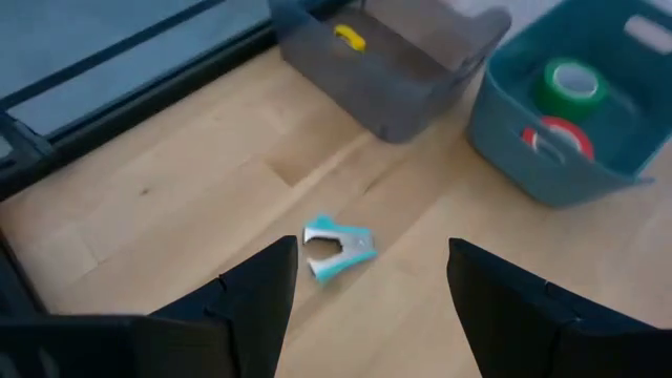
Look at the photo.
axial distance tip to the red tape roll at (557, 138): 14 centimetres
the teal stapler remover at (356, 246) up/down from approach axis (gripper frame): 7 centimetres down
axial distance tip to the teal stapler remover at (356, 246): 13 centimetres
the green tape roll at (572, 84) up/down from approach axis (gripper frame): 4 centimetres up
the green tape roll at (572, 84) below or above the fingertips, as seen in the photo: above
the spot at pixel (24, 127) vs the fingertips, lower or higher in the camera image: higher
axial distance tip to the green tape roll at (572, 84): 26 centimetres
